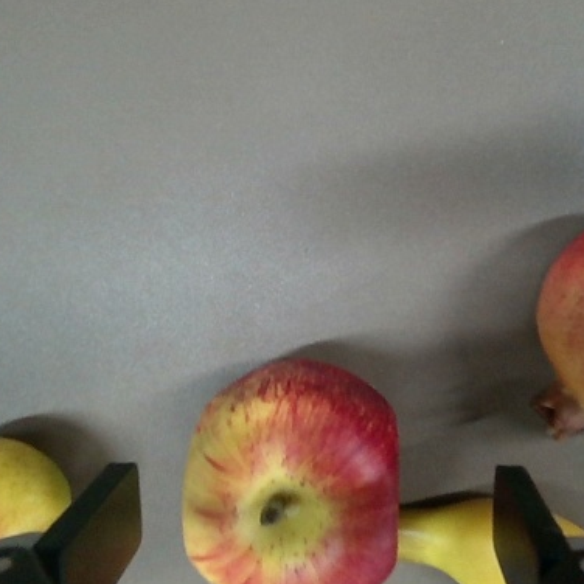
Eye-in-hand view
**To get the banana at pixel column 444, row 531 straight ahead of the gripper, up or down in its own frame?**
It's down in the gripper's frame.

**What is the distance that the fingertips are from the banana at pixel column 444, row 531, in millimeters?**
63 mm, roughly.

